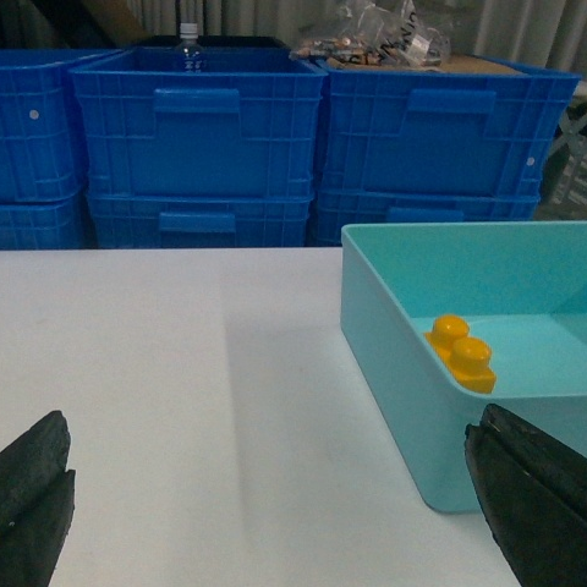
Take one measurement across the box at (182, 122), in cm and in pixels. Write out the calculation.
Real size ~ 28.9 cm
Edge pixels: (85, 121), (316, 124)
Size in the image = sqrt((316 - 85)**2 + (124 - 121)**2) = 231 px
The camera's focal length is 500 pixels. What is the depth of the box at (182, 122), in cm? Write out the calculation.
Depth = focal length * real size / size in the image = 500 * 28.9 / 231 = 62.6 cm
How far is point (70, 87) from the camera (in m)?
0.606
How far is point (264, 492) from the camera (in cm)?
31.5
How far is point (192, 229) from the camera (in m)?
0.670
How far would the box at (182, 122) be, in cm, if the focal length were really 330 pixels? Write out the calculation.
Depth = focal length * real size / size in the image = 330 * 28.9 / 231 = 41.3 cm
